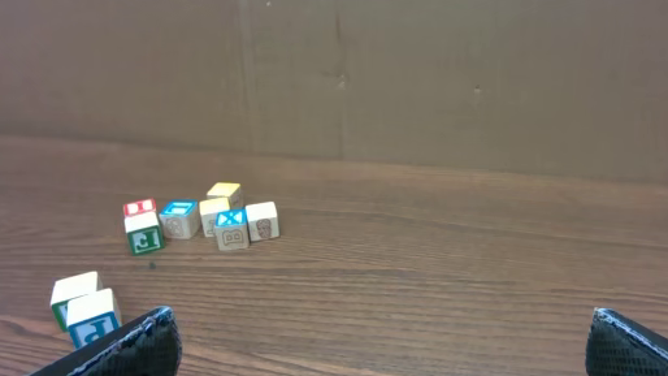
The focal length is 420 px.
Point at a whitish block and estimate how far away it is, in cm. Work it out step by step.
Location: (261, 212)
Edge pixels: (259, 203), (265, 238)
Size in pixels = √((265 - 259)² + (238 - 203)²) = 36 px
Real size ≈ 3.8 cm
Distance from the camera = focal length · real size / size in pixels = 420 · 3.8 / 36 = 44.3 cm
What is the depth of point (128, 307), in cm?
36.0
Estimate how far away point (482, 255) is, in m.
0.43
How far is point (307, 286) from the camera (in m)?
0.39
